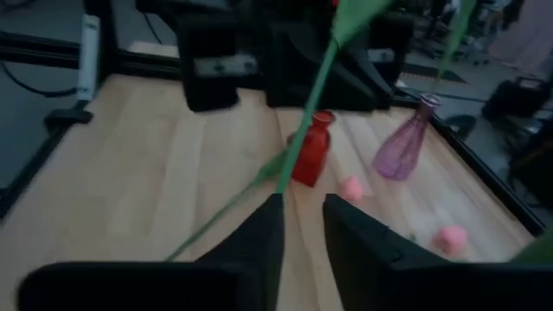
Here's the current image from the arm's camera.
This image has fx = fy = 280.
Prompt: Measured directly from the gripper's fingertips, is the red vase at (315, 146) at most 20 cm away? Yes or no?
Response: No.

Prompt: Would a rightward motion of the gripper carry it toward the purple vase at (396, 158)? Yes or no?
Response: Yes.

